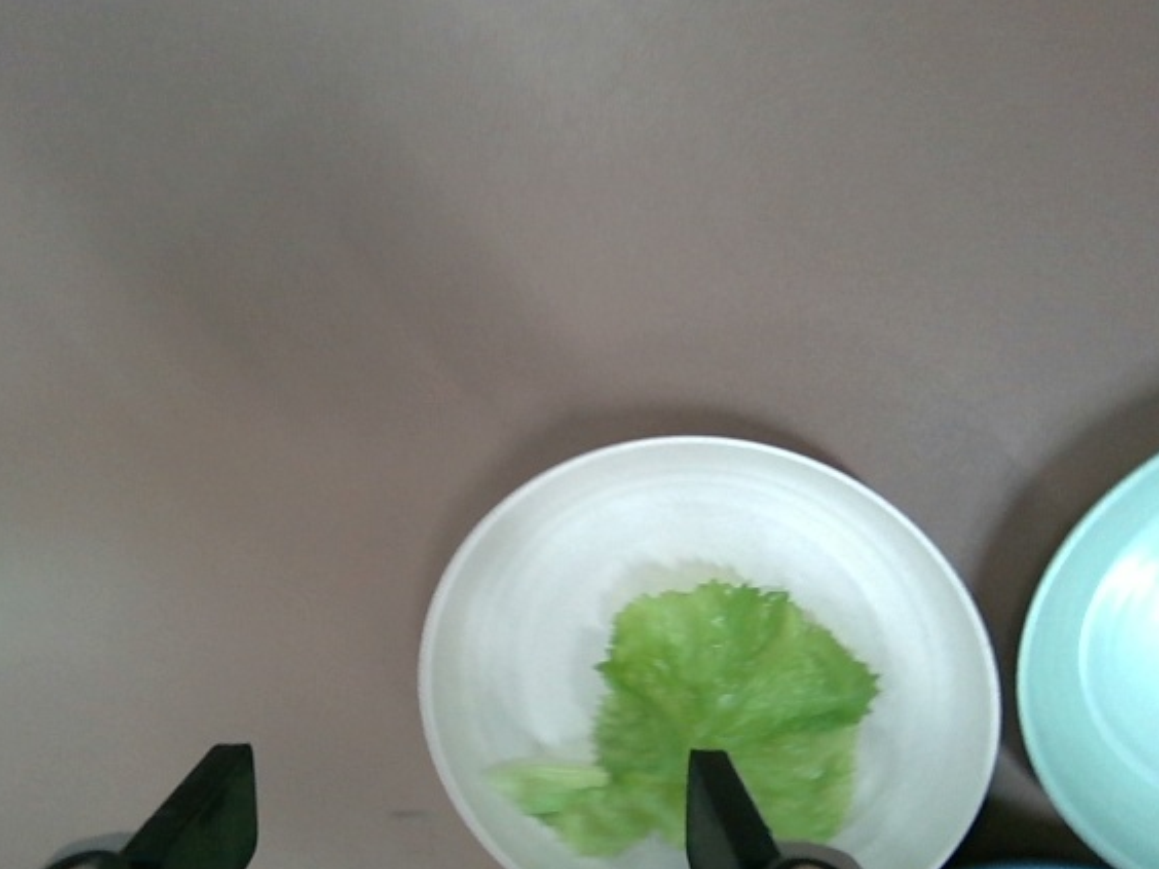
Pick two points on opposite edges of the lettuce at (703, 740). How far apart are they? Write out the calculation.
Real size ≈ 11.8 cm
Edges: (603, 662), (828, 839)
Size in the image = sqrt((828 - 603)^2 + (839 - 662)^2) = 286 px
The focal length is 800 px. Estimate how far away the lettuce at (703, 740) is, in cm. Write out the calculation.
Depth = focal length * real size / size in the image = 800 * 11.8 / 286 = 33.0 cm
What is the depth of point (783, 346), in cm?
31.0
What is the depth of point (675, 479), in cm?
31.5
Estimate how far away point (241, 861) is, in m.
0.147
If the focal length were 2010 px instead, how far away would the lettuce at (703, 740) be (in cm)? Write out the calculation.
Depth = focal length * real size / size in the image = 2010 * 11.8 / 286 = 82.9 cm
